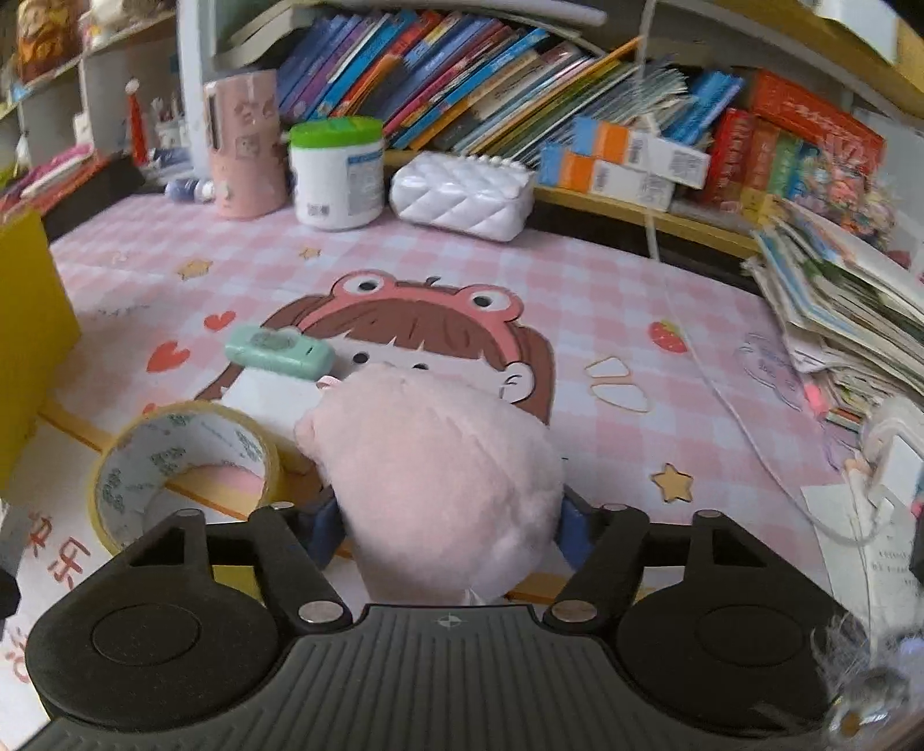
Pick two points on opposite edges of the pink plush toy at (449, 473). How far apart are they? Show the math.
Physical size: about 6.1 cm
Opposite edges: (345, 522), (547, 428)
Size in pixels = sqrt((547 - 345)^2 + (522 - 428)^2) = 223 px
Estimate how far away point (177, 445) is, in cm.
17.3
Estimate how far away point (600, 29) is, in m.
0.33
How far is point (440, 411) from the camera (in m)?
0.11
